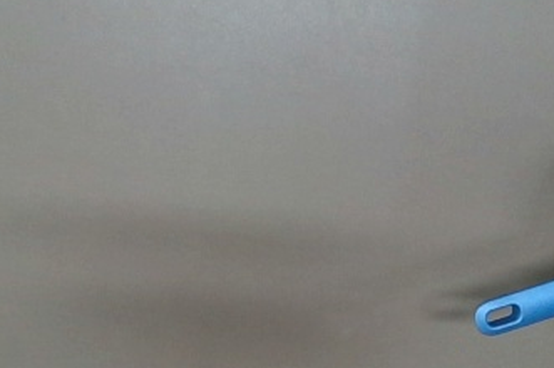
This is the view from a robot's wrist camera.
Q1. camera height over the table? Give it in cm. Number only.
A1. 58.6

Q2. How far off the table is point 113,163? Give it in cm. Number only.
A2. 0.0

